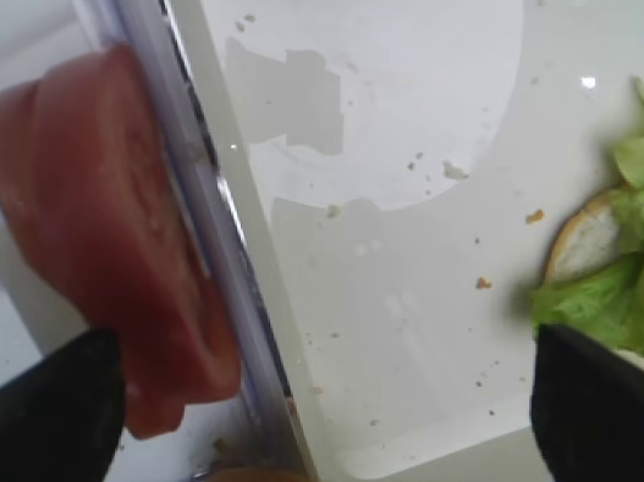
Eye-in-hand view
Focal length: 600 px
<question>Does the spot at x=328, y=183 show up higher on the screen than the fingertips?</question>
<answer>Yes.</answer>
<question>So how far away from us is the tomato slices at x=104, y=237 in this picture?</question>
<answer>111 mm, roughly.</answer>
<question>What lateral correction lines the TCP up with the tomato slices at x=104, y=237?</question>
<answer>For the tomato slices at x=104, y=237: 42 mm left.</answer>
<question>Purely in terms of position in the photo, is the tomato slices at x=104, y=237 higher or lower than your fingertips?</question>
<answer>The tomato slices at x=104, y=237 is higher in the photo.</answer>
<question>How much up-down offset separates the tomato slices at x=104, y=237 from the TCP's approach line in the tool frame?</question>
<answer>29 mm up.</answer>
